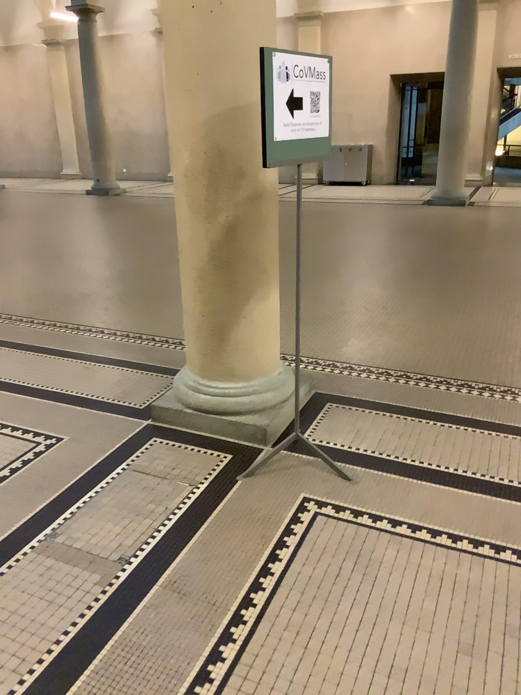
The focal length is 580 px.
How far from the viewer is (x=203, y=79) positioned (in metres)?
2.61

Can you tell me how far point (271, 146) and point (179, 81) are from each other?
30.7 inches

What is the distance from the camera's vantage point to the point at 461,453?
9.43ft

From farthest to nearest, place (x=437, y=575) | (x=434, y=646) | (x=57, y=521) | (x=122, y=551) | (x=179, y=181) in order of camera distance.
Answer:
(x=179, y=181) > (x=57, y=521) > (x=122, y=551) > (x=437, y=575) > (x=434, y=646)

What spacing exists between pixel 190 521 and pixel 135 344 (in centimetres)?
216

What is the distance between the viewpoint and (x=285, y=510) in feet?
8.14

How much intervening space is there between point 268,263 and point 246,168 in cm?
50

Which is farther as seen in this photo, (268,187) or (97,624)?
(268,187)

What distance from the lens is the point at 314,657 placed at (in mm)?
1807

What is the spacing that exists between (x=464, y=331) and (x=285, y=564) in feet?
9.39

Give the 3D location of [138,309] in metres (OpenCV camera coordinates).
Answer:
(-1.05, -0.26, 5.00)

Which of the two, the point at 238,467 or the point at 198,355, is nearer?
the point at 238,467

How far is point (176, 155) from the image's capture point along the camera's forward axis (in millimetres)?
2742

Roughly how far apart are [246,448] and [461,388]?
1.45m

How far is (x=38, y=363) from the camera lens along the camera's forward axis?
4074 millimetres

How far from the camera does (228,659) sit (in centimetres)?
180

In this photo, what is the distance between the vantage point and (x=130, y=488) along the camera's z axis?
266 cm

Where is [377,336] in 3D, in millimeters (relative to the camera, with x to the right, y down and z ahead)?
(913, -25, 4465)

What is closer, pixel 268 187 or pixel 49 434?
pixel 268 187

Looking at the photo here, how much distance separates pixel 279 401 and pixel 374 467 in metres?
0.66

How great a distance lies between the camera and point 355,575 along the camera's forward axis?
6.97 feet

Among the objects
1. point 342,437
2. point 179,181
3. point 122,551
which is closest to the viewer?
point 122,551

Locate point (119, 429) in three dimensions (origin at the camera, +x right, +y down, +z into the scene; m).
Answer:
(-0.78, 0.49, 3.19)
